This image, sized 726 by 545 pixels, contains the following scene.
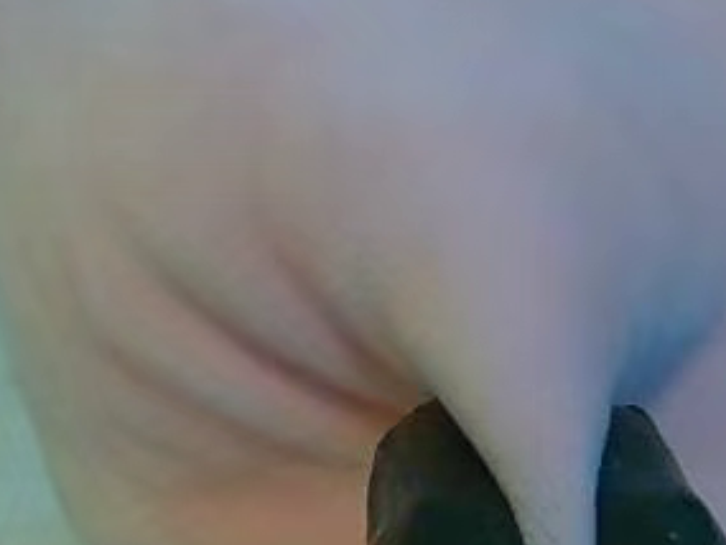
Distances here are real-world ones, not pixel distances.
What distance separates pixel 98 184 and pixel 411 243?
0.151 ft

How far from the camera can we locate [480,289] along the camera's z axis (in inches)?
3.09

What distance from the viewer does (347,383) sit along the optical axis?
0.307 ft

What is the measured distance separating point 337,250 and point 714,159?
0.047 metres

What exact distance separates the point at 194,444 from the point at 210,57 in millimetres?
41

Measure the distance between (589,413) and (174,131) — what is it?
0.057m

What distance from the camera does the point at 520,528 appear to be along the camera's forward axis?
68 millimetres

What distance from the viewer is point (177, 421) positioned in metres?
0.113

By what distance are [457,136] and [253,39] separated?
29 mm

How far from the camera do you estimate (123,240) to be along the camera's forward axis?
0.374ft

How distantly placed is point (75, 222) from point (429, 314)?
0.055 meters

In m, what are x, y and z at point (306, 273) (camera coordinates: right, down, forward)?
(-0.005, 0.000, 0.093)

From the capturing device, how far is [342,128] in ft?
0.315

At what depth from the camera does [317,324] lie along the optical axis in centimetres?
9.3

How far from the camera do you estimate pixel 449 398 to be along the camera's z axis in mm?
75

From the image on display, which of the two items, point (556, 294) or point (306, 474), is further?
point (306, 474)

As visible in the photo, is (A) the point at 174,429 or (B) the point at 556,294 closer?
(B) the point at 556,294

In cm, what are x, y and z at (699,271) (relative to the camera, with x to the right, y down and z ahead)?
(3.4, 0.0, 10.3)

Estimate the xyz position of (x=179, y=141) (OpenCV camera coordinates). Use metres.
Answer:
(-0.019, -0.013, 0.109)

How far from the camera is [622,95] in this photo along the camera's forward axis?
4.14 inches
